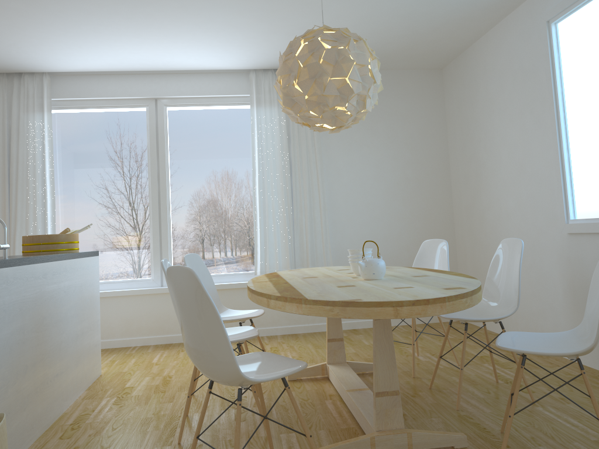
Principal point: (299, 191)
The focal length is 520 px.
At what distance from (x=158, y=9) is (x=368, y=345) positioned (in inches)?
126

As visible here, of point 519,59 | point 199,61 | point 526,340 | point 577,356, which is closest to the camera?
point 577,356

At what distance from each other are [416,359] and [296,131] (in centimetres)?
254

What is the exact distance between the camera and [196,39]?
443 centimetres

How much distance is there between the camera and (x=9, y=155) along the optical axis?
4992 millimetres

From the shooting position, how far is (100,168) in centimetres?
522

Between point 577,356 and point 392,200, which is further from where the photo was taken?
point 392,200

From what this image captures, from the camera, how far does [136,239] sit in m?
5.20

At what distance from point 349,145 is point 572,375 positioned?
2970 millimetres

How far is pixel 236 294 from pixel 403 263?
1.75 m

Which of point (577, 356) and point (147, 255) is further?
point (147, 255)

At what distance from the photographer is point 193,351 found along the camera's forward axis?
6.57 ft

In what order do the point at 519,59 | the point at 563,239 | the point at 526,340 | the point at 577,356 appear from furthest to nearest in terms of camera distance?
the point at 519,59 > the point at 563,239 > the point at 526,340 > the point at 577,356

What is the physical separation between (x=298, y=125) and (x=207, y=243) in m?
1.52

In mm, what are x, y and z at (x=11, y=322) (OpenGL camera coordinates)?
(-1369, -621, -2460)

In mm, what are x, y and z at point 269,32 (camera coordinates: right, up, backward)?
(-254, 1346, -4368)

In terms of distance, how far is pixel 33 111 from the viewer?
16.5 ft

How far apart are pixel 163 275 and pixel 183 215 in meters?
0.63

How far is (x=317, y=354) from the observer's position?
426 cm

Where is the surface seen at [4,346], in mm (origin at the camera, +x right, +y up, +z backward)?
(-1354, -712, -2376)

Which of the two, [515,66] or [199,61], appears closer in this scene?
[515,66]

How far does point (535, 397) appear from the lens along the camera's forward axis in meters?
2.93

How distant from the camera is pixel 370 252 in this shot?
307cm
